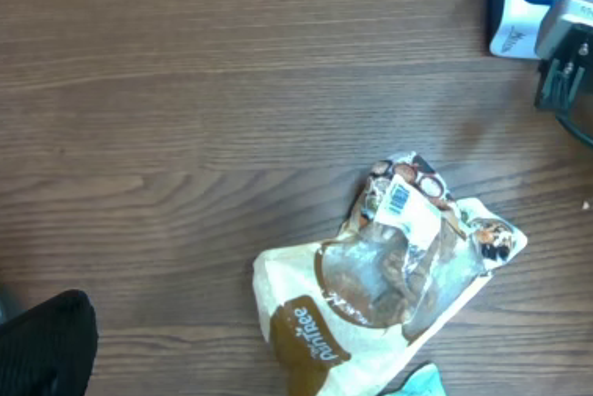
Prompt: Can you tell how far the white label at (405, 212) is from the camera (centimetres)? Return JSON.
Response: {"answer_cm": 38.4}

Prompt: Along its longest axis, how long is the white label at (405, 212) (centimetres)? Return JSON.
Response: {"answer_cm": 5.0}

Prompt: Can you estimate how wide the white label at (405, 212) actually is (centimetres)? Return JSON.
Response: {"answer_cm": 3.1}

